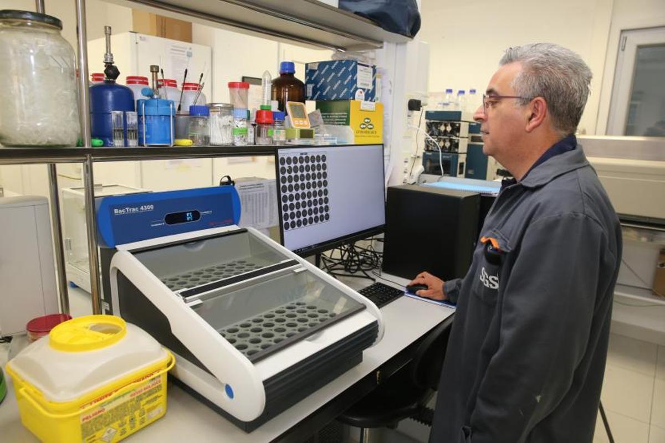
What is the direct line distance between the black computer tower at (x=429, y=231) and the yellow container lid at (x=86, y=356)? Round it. 1.2 m
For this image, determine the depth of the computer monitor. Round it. 1.8 m
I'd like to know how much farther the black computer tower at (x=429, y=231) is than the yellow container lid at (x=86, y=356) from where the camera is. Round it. 0.9 m
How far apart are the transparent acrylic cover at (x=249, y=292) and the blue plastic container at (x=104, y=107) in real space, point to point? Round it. 0.6 m
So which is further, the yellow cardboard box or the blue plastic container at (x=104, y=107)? The yellow cardboard box
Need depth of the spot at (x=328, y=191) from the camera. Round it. 1.8 m
